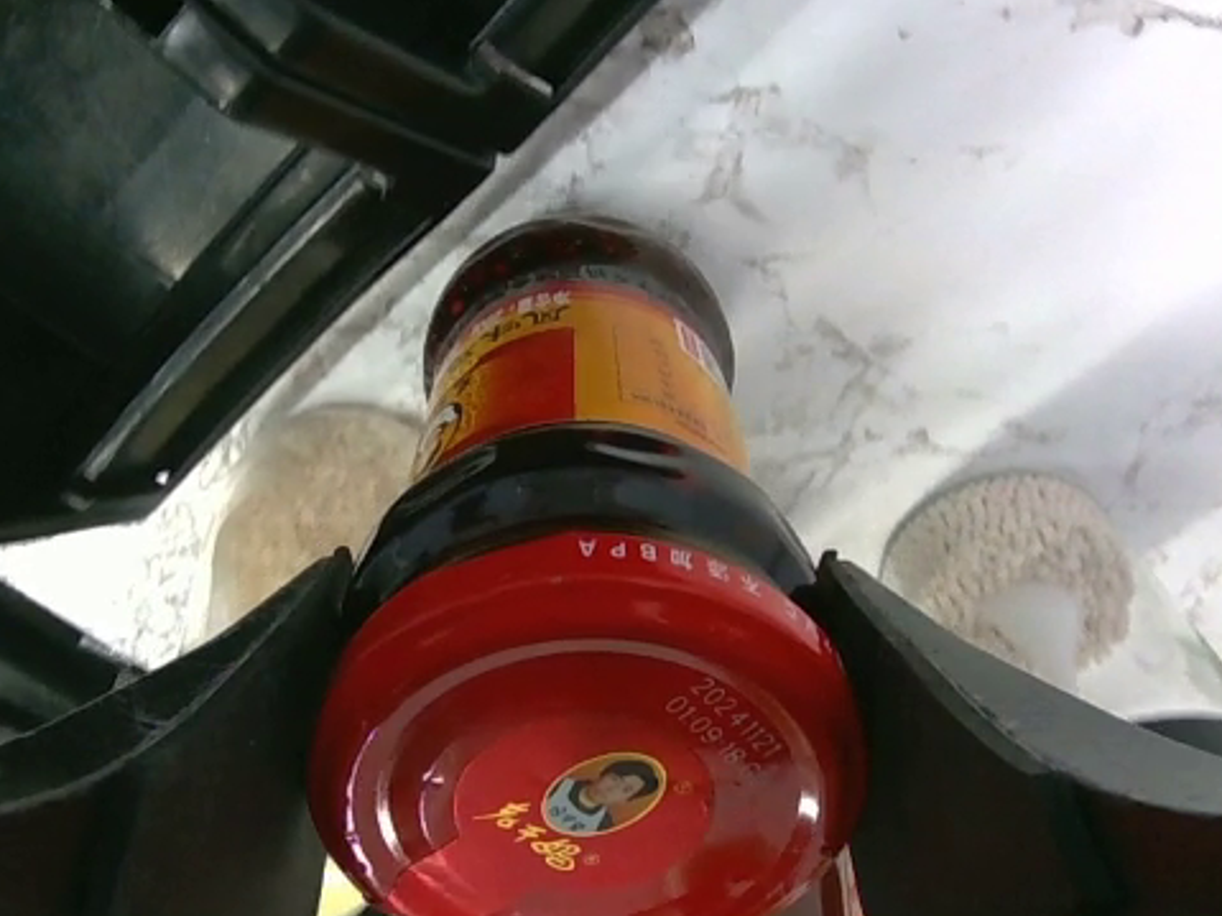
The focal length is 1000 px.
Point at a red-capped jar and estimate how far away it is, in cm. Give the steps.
Location: (588, 756)
Endpoints: (369, 546), (831, 653)
Size in pixels = √((831 - 369)² + (653 - 546)²) = 474 px
Physical size ≈ 5.7 cm
Distance from the camera = focal length · physical size / size in pixels = 1000 · 5.7 / 474 = 12.0 cm
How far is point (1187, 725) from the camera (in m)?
0.190
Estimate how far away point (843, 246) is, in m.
0.230
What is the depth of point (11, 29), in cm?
19.6
